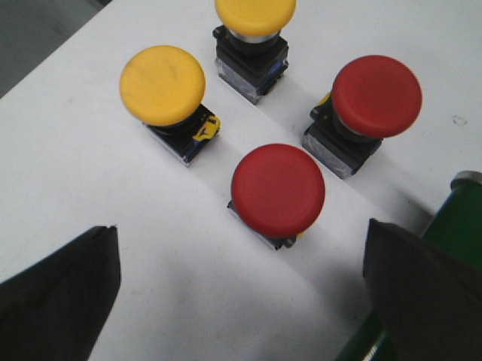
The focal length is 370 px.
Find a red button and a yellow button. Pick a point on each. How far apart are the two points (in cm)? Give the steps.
Red button: pixel (276, 184), depth ≈ 14.9 cm
Yellow button: pixel (163, 82), depth ≈ 16.4 cm
Difference in the image plane ≈ 6.6 cm
Depth difference = 16.4 - 14.9 = 1.5 cm
Total distance = sqrt(difference in the image plane^2 + depth difference^2) = sqrt(6.6^2 + 1.5^2) = 6.8 cm
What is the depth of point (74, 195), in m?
0.222
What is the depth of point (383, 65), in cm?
16.4
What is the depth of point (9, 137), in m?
0.232
